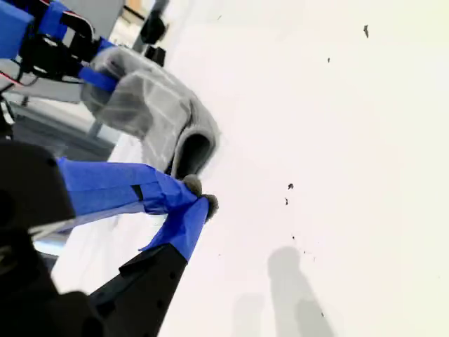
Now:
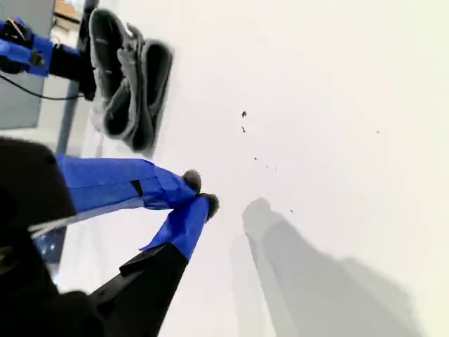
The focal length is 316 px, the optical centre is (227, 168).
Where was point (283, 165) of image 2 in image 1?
[322, 258]
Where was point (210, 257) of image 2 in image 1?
[221, 319]
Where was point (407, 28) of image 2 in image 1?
out of view
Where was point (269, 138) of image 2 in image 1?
[312, 223]
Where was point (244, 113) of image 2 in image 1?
[291, 185]
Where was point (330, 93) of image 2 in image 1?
[390, 207]
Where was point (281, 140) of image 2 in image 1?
[326, 231]
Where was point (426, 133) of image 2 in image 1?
out of view
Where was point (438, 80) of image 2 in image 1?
out of view
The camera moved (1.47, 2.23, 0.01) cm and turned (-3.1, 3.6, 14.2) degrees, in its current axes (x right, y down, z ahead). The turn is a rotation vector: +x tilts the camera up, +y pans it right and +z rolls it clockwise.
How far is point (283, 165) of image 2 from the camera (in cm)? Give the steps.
In image 1: (322, 258)
Lens distortion: small
Without the rotation = (322, 258) rotated by (3.1, -3.6, -14.2) degrees = (316, 216)
Disparity in y = 216 − 165 = 51 px
Pixels from centre = 216 − 168 = 48 px
Depth = (focal length × move down − pixels from centre × move ahead) / disparity = (316 × 2.23 − 48 × 0.01) / 51 = (704.68 − 0.48) / 51 = 704.2 / 51 = 13.8 cm
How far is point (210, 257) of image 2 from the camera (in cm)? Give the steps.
In image 1: (221, 319)
Lens distortion: small
Without the rotation = (221, 319) rotated by (3.1, -3.6, -14.2) degrees = (236, 298)
Disparity in y = 298 − 257 = 41 px
Pixels from centre = 298 − 168 = 130 px
Depth = (focal length × move down − pixels from centre × move ahead) / disparity = (316 × 2.23 − 130 × 0.01) / 41 = (704.68 − 1.3) / 41 = 703.38 / 41 = 17.2 cm
